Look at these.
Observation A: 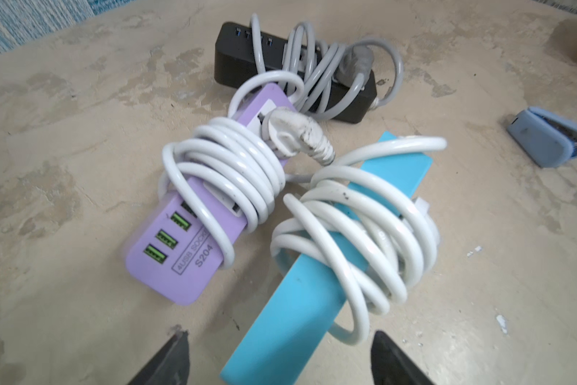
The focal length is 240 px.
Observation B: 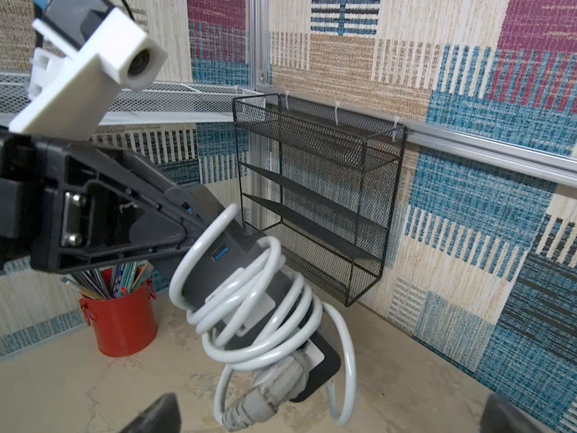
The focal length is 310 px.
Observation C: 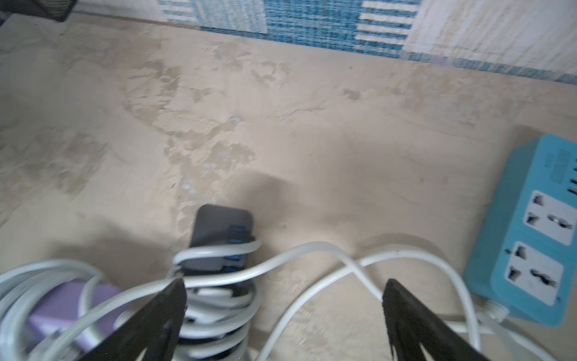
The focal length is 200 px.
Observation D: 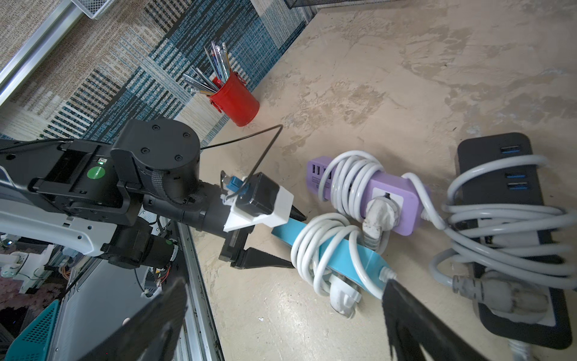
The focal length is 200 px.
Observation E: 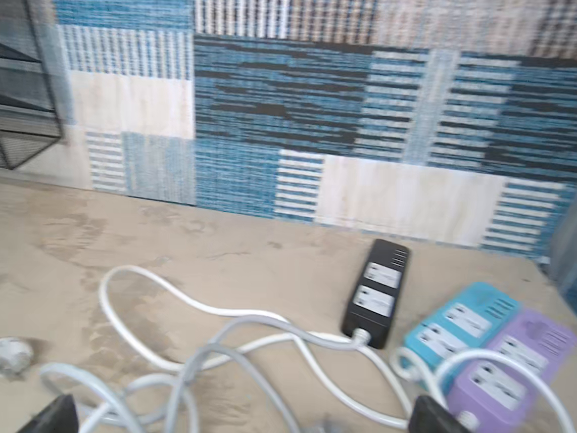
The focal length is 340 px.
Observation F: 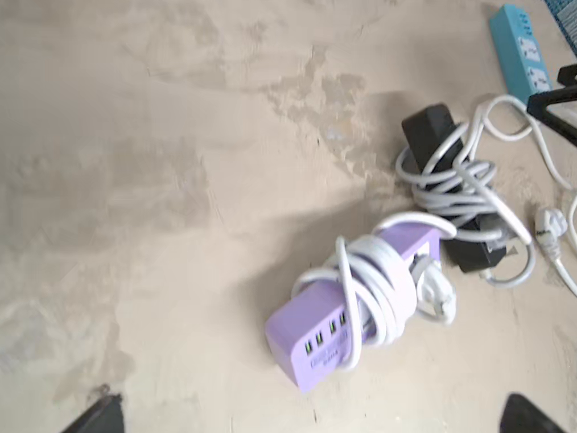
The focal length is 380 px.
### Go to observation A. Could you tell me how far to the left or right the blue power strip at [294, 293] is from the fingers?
right: 0.7 centimetres

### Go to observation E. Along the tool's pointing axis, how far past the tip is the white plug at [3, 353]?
16.1 centimetres

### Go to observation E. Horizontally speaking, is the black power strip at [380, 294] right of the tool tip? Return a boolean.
true

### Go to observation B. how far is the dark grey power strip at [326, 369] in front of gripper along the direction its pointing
8.8 centimetres

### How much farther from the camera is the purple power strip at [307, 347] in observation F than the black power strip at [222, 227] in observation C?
7.9 centimetres

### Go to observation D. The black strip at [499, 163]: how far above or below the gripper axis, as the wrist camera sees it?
up: 2.2 centimetres

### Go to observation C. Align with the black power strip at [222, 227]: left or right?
left

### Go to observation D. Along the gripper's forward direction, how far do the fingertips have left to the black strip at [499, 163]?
10.0 centimetres

